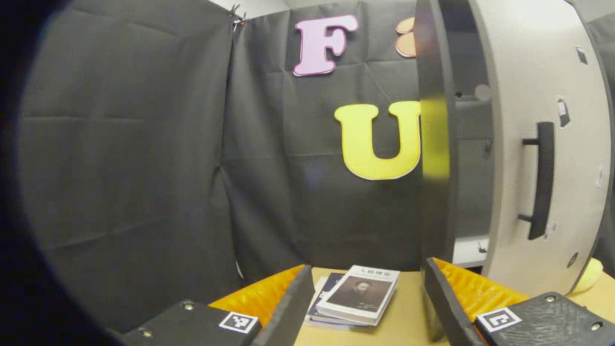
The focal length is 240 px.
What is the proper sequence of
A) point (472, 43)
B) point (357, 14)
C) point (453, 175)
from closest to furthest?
point (453, 175) → point (472, 43) → point (357, 14)

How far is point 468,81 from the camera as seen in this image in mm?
527

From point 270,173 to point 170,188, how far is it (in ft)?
1.434

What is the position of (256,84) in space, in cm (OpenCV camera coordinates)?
(-25.3, -44.1, 99.1)

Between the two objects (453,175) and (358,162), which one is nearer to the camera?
(453,175)

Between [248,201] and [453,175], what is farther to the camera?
[248,201]

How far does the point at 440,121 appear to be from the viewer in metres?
0.355

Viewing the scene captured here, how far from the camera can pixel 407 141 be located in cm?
80.4

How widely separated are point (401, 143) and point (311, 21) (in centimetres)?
78.9

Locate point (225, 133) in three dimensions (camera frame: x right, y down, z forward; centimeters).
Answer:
(-37.4, -18.5, 100.7)

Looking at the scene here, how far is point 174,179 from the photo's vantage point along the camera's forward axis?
84.5cm

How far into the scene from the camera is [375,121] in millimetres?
854

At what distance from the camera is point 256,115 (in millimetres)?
980

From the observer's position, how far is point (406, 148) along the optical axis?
2.643 ft

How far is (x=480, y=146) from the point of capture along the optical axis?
531 millimetres

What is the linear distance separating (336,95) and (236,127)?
0.460 metres

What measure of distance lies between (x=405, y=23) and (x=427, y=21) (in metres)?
0.641

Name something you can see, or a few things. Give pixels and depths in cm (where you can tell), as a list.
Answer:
- books (355, 295): 60.2 cm
- dark handle (542, 179)
- cabinet (439, 125)
